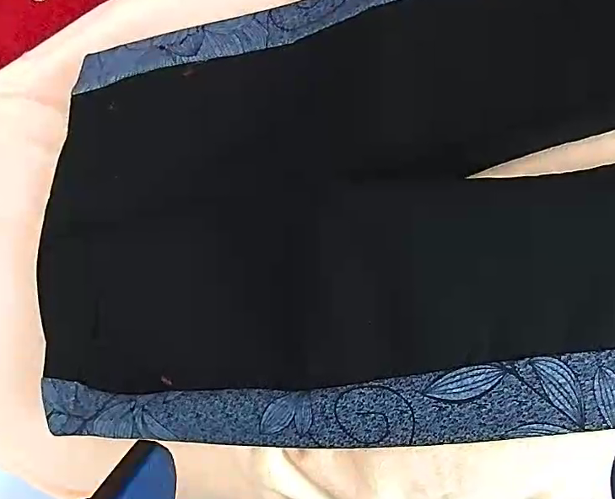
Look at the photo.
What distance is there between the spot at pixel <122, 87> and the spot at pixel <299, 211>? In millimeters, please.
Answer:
244 mm
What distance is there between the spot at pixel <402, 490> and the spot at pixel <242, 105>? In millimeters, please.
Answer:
316 mm
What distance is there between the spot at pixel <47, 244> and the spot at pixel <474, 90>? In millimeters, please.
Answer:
374 mm
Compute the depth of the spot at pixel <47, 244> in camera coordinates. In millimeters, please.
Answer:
431 mm
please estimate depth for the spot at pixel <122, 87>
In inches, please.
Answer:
18 in
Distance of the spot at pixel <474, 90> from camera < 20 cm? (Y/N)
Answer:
N
